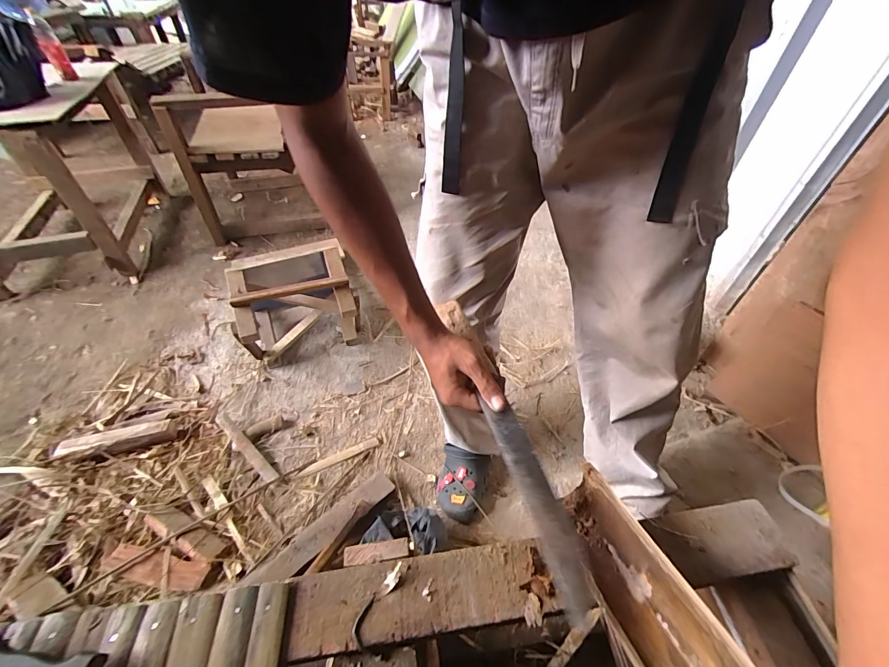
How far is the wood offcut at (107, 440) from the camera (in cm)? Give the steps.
Opposite edges: (51, 455), (178, 427)
Actual size ≈ 32.0 cm
Apparent size = √((178 − 51)² + (455 − 427)²) = 130 px
Focal length ≈ 380 px
Distance = focal length × actual size / apparent size = 380 × 32.0 / 130 = 93.5 cm
